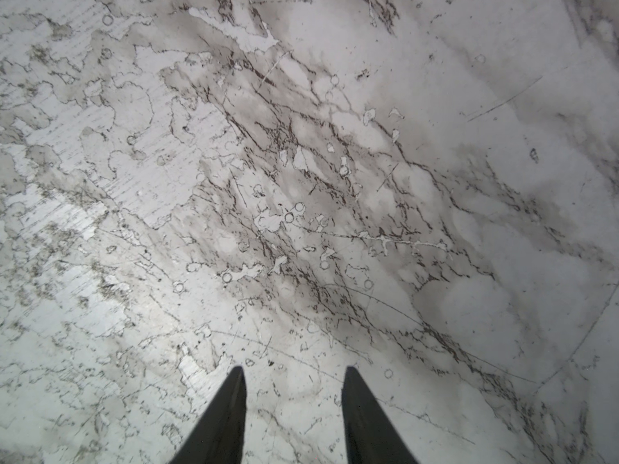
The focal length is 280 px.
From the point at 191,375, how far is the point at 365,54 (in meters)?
0.198

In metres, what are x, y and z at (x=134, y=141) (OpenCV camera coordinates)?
(-0.094, -0.045, 0.142)

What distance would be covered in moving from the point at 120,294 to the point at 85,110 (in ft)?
0.305

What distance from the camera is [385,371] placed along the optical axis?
17.2 cm

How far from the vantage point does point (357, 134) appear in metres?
0.159

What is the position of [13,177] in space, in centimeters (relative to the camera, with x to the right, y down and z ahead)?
(-15.3, -2.6, 13.5)

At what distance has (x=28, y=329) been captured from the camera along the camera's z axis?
0.462 ft

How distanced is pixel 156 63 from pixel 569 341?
0.969 feet

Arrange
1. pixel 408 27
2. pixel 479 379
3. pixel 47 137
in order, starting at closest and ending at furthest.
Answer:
pixel 47 137
pixel 408 27
pixel 479 379

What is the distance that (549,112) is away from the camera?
0.575 feet

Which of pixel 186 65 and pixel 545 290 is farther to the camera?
pixel 545 290

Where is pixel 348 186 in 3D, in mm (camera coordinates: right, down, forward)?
(22, -25, 160)

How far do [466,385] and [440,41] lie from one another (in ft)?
0.645

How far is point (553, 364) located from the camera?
0.619 ft

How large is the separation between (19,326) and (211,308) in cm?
10.0

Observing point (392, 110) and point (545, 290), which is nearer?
point (392, 110)

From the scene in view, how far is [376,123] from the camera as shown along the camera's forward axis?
16.0 centimetres

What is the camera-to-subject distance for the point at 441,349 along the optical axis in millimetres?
176

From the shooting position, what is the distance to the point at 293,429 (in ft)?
0.545

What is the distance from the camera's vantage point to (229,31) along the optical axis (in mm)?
145

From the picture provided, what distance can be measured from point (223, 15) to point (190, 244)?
117 mm

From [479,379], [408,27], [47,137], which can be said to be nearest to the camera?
[47,137]
